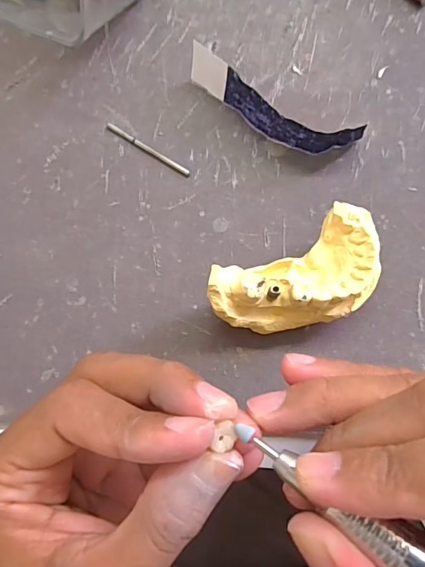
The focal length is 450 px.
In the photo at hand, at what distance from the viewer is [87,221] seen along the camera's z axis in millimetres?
204

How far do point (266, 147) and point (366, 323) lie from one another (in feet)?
0.29

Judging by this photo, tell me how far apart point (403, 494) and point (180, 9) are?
221 millimetres

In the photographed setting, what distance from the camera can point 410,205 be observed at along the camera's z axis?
194 millimetres

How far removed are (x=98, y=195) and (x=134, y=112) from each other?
4.2 centimetres

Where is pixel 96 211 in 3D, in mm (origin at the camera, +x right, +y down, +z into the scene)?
(-52, -32, 205)

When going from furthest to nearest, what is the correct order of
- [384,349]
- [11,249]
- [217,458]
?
1. [11,249]
2. [384,349]
3. [217,458]

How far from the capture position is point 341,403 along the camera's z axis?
4.88 inches

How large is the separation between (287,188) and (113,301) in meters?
0.09

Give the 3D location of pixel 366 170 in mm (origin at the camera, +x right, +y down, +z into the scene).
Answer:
(67, -49, 198)

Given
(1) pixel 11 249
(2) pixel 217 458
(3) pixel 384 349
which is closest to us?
(2) pixel 217 458

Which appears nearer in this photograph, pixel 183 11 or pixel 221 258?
pixel 221 258

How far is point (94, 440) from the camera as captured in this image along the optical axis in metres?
0.12

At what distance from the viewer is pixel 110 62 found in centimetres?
21.7

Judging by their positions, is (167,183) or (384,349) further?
(167,183)

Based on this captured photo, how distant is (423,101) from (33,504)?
22.0 centimetres

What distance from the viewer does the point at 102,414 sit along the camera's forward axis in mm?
122

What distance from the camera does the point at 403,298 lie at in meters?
0.19

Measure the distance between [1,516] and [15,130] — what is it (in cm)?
16.5

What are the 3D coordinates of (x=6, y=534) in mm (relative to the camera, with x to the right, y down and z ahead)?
(-62, 76, 132)

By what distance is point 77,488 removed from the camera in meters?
0.16

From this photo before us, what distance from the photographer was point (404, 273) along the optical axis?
0.19 m

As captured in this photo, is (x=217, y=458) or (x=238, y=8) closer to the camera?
(x=217, y=458)
